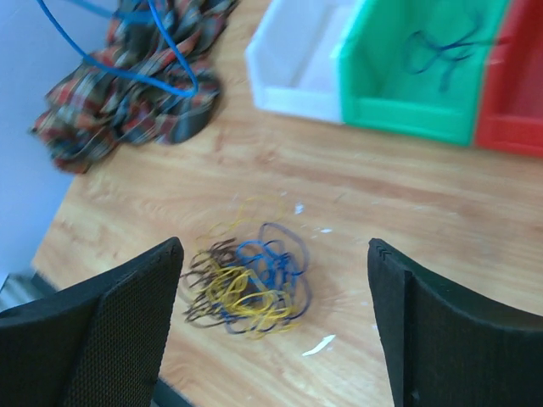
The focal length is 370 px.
How far back from the lens is the spot at pixel (x=33, y=284)? [cm] Tell me briefly.

64.4 cm from the camera.

Could you work out the distance between the spot at pixel (x=501, y=47) and the spot at pixel (x=56, y=331)? [cm] Tell me briefly.

Around 29.5 cm, point to point.

How far does the camera sit from the spot at pixel (x=501, y=47)? [cm] Tell me briefly.

Its depth is about 24.2 cm.

How far is the spot at pixel (x=56, y=331) from me, looking through this camera? [cm] Tell me briefly.

It's about 7.0 cm away.

If I drew a straight line from the spot at pixel (x=29, y=336) to the spot at pixel (x=394, y=369), how long would it be? [cm] Tell me briefly.

Straight line: 9.6 cm.

Distance of the spot at pixel (x=394, y=369) from the lens? [cm] Tell me briefly.

That's 11.0 cm.

Taking depth into account, what's the distance between the spot at pixel (x=289, y=25) and the spot at pixel (x=33, y=284)? [cm] Tell me briefly.

That's roughly 59.5 cm.

